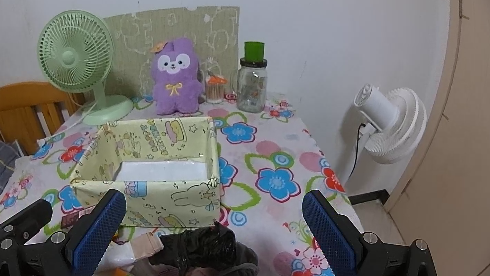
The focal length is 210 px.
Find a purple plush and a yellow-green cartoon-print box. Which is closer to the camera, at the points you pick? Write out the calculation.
Purple plush: at (177, 87), depth ≈ 54.8 cm
Yellow-green cartoon-print box: at (177, 141), depth ≈ 36.9 cm
Comparison: 36.9 < 54.8
Closer: yellow-green cartoon-print box
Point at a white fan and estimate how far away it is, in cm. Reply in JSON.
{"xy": [397, 116], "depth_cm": 50.6}
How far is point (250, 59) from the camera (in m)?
0.513
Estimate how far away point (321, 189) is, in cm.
33.3
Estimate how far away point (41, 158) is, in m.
0.405
